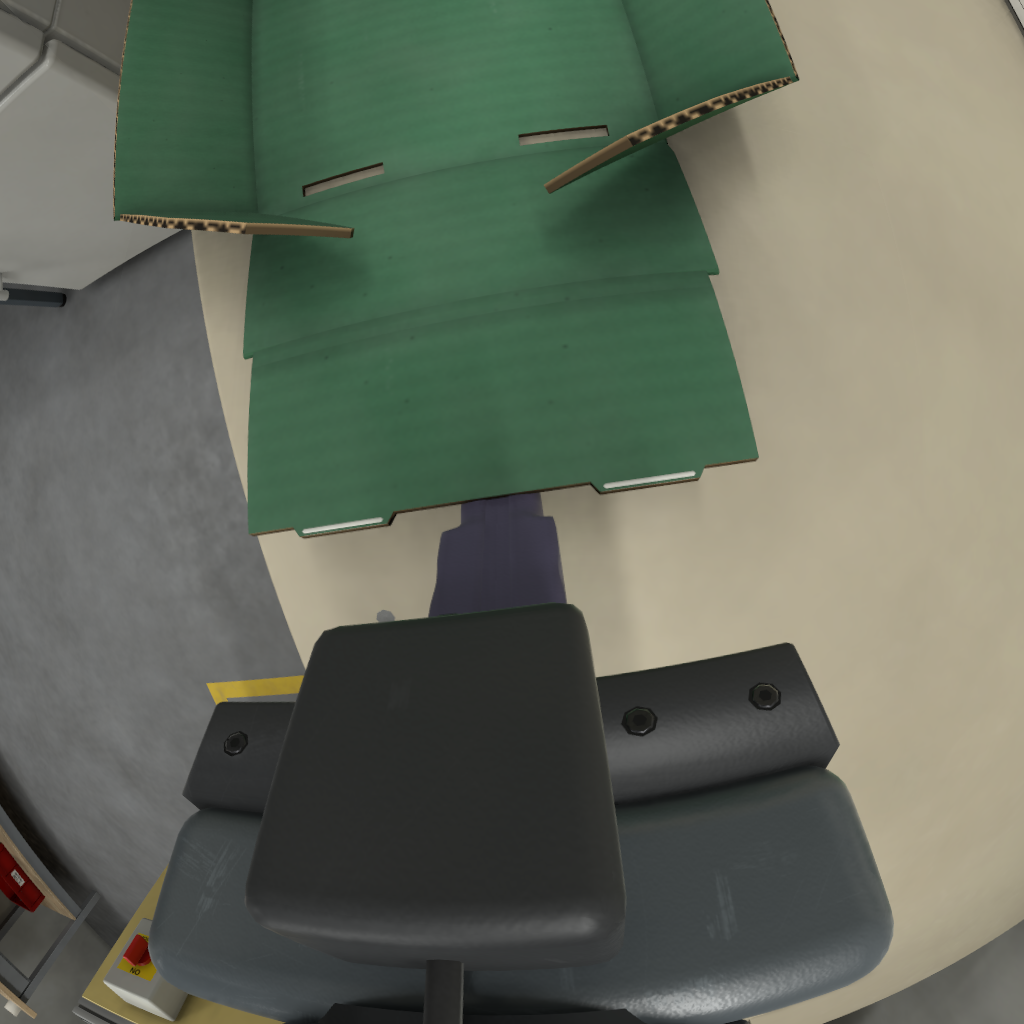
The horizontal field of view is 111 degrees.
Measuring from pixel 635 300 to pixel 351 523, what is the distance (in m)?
0.102

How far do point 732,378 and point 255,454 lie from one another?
139mm

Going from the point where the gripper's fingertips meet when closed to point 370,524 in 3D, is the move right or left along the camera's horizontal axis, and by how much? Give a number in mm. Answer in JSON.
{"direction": "left", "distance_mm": 35}

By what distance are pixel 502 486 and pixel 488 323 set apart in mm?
50

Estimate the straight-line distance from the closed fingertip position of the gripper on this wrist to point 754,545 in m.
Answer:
0.100

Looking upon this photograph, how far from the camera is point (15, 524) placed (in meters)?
1.160

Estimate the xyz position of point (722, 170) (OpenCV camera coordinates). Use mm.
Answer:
(77, -125, 155)

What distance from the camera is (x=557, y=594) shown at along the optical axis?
4.01 inches

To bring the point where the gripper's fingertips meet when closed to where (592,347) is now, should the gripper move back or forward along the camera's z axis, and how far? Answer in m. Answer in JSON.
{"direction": "back", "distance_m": 0.018}

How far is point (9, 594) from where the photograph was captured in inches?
48.37

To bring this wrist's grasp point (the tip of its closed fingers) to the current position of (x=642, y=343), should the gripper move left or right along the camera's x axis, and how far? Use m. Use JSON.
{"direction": "right", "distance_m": 0.038}

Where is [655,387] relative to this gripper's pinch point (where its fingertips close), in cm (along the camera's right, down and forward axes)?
(4.0, -3.1, -2.3)

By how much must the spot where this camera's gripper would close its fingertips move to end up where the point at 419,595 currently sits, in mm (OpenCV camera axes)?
(-34, 34, 41)

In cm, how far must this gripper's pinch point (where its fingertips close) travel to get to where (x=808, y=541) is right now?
12.3

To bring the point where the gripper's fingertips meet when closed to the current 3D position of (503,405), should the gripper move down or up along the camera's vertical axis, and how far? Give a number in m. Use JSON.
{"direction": "up", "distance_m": 0.026}

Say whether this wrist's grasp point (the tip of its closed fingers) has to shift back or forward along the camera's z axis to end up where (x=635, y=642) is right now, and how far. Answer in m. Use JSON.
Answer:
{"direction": "forward", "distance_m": 0.042}

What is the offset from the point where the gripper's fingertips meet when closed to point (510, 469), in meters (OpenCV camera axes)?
(0.001, -0.008, -0.024)

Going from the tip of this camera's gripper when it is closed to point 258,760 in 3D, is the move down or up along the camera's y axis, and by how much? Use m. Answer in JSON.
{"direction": "down", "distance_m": 0.040}

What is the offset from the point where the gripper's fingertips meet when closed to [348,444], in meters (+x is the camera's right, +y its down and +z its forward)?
(-0.044, -0.016, -0.017)

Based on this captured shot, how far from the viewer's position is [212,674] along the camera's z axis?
1.224 m
